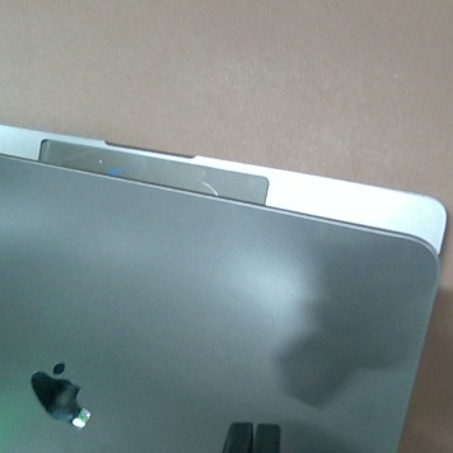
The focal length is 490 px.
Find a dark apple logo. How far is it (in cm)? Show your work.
Location: (56, 387)
Opposite edges: (49, 374), (75, 427)
Apparent size = √((75 - 49)² + (427 - 374)²) = 59 px
Actual size ≈ 2.1 cm
Distance from the camera = focal length × actual size / apparent size = 490 × 2.1 / 59 = 17.4 cm
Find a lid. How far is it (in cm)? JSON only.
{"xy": [158, 297], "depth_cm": 16.1}
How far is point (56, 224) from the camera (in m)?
0.170
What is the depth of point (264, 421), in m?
0.156
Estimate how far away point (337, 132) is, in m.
0.238
